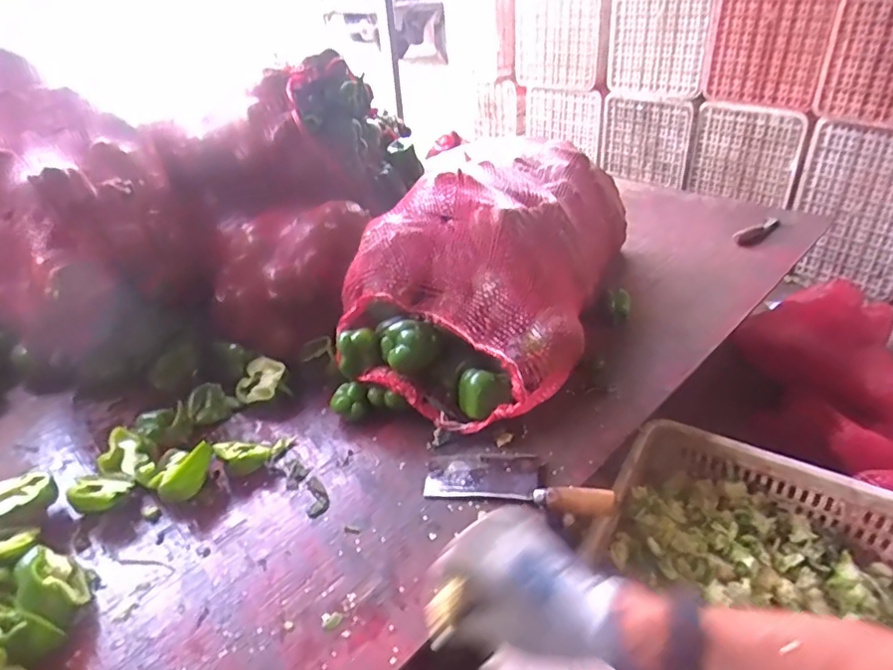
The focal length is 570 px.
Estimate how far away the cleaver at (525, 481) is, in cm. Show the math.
Opposite edges: (429, 470), (614, 492)
Actual size ≈ 25.3 cm
Size in pixels = √((614 - 429)² + (492 - 470)²) = 186 px
Depth = focal length × actual size / size in pixels = 570 × 25.3 / 186 = 77.5 cm
